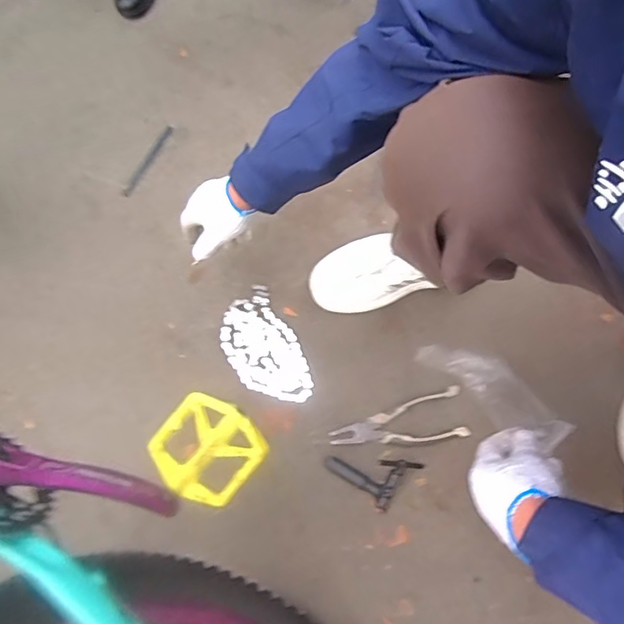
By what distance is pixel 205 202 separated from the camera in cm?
67.3

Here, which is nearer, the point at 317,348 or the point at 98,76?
the point at 317,348

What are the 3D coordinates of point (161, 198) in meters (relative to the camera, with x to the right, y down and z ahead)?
(-0.260, -0.199, 0.883)

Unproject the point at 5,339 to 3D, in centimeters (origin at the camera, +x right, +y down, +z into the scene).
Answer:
(-47.8, 4.0, 82.9)

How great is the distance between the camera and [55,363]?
0.819 meters

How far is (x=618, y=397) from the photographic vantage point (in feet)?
2.454

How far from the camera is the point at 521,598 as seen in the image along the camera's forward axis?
0.693 metres

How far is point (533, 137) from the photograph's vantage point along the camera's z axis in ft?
1.017

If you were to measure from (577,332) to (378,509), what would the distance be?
0.398 metres

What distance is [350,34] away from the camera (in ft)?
3.132

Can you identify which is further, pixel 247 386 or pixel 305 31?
pixel 305 31

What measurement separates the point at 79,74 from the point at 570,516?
3.473ft

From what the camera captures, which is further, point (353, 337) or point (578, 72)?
point (353, 337)

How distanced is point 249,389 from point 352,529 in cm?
24.1

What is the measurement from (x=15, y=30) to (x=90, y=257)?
0.541 m

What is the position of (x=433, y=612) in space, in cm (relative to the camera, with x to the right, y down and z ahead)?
(15.9, 38.7, 69.2)

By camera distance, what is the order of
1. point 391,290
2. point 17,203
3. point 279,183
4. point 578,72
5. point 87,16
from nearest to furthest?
point 578,72 → point 279,183 → point 391,290 → point 17,203 → point 87,16

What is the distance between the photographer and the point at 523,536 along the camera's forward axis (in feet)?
1.401

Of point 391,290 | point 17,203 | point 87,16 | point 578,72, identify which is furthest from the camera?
point 87,16

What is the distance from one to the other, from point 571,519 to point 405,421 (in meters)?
0.341

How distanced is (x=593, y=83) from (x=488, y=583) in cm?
66.4

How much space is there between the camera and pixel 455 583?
703 millimetres

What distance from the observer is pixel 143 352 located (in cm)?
81.9
